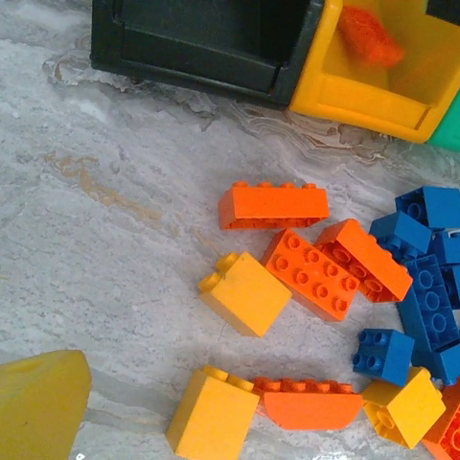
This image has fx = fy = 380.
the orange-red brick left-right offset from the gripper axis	8 cm to the right
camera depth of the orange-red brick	31 cm
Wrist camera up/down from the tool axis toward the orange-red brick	up
